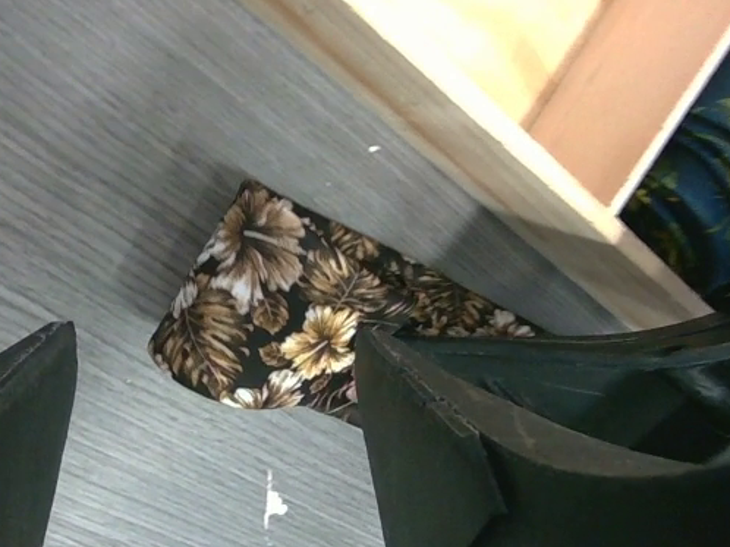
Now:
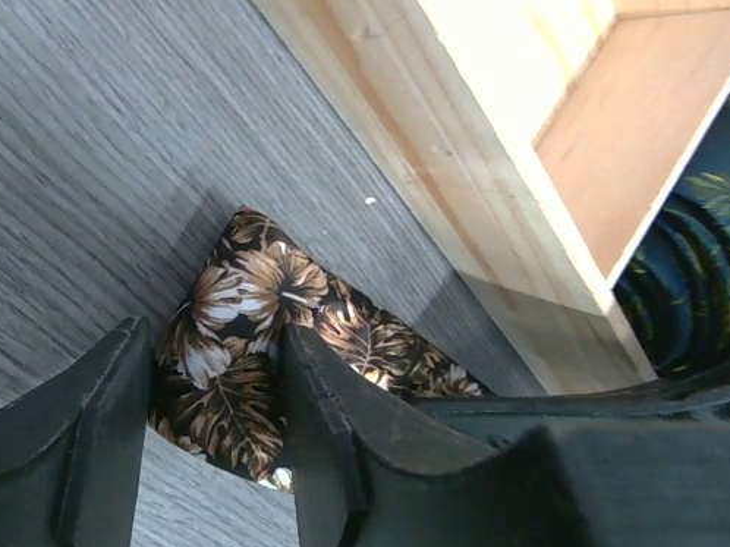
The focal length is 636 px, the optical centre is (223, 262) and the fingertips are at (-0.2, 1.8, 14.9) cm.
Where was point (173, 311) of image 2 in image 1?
[190, 266]
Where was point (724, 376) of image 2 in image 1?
[728, 330]
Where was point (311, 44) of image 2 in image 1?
[278, 20]
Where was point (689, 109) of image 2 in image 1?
[723, 17]
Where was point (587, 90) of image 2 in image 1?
out of view
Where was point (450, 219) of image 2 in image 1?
[451, 160]
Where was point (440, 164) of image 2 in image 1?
[415, 113]
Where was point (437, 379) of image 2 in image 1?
[449, 313]
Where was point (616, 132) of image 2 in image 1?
[645, 49]
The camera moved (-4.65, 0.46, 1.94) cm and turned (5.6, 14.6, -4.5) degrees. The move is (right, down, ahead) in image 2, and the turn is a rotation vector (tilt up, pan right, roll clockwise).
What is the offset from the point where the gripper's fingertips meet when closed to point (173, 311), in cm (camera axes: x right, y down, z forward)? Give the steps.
Match in image 1: (190, 266)
Lens distortion: small
Corrected for the turn = (190, 266) rotated by (-5.6, -14.6, 4.5) degrees = (18, 321)
Disparity in x = 18 - 173 = -155 px
Pixels from centre = 18 - 223 = -205 px
Depth = (focal length * move right - pixels from centre * move ahead) / disparity = (636 * (-4.65) - (-205) * 1.94) / (-155) = (-2957.4 - (-397.7)) / (-155) = -2559.7 / (-155) = 16.5 cm
Right of the camera = (x - centre x) * depth / focal length = (173 - 223) * 16.5 / 636 = -1.3 cm
Down from the camera = (y - centre y) * depth / focal length = (311 - 262) * 16.5 / 636 = 1.3 cm
From the fingertips = (right, down, depth) - fingertips = (-1.3, 1.3, 16.5) - (-0.2, 1.8, 14.9) = (-1.1, -0.5, 1.6) cm
Between the fingers? maybe
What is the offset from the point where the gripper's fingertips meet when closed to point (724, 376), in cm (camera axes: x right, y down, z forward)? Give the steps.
Match in image 1: (728, 330)
Lens distortion: small
Corrected for the turn = (728, 330) rotated by (-5.6, -14.6, 4.5) degrees = (502, 408)
Disparity in x = 502 - 724 = -222 px
Pixels from centre = 502 - 223 = 279 px
Depth = (focal length * move right - pixels from centre * move ahead) / disparity = (636 * (-4.65) - 279 * 1.94) / (-222) = (-2957.4 - 541.26) / (-222) = -3498.66 / (-222) = 15.8 cm
Right of the camera ≈ 12.6 cm
Down from the camera ≈ 2.9 cm
From the fingertips = (right, down, depth) - fingertips = (12.6, 2.9, 15.8) - (-0.2, 1.8, 14.9) = (12.8, 1.1, 0.9) cm
Between the fingers? no
